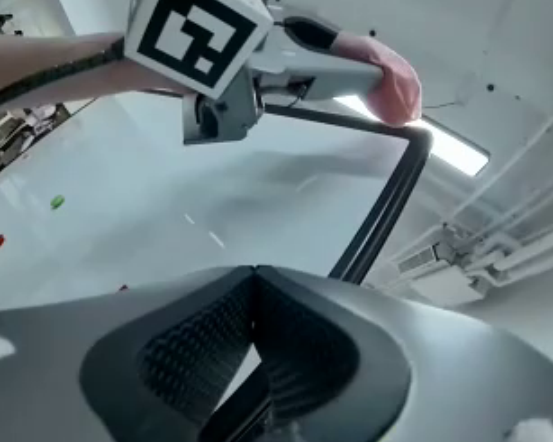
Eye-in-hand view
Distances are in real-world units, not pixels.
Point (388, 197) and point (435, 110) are 2.90 m apart.
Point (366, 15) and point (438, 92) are 1.05 m apart.
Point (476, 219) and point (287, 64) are 3.85 m apart.
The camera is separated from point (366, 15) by 2.03 m.
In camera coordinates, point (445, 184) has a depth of 3.04 m.
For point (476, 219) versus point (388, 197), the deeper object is point (476, 219).
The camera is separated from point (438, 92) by 2.26 m.
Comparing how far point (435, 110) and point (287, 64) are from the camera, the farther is point (435, 110).
